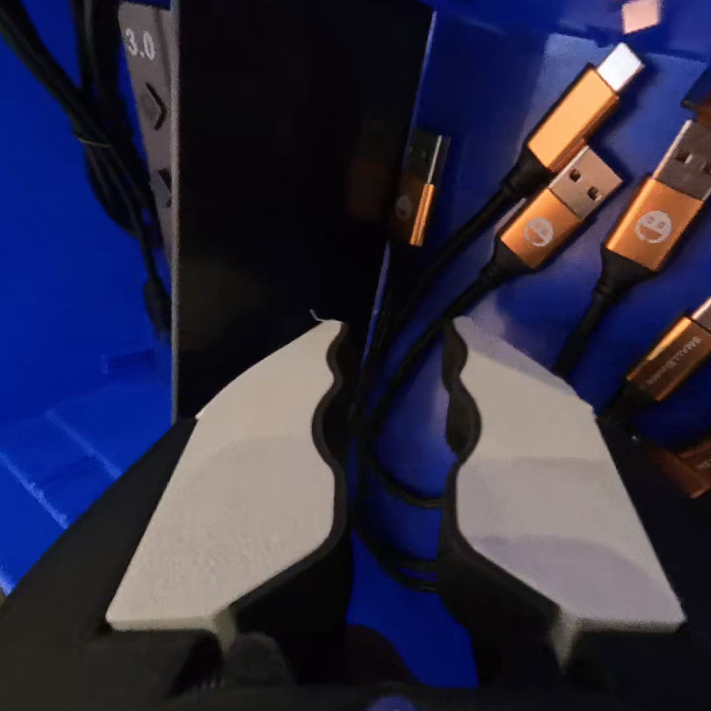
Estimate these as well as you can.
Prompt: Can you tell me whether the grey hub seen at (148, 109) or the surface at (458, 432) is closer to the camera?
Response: surface at (458, 432)

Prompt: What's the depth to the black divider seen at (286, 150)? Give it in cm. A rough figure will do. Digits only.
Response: 12

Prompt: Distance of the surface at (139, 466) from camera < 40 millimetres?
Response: No

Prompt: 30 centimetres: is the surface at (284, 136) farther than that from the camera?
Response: No

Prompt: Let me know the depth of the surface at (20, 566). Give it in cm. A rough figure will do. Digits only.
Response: 19

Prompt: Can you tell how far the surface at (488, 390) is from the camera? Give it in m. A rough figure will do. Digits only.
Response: 0.10

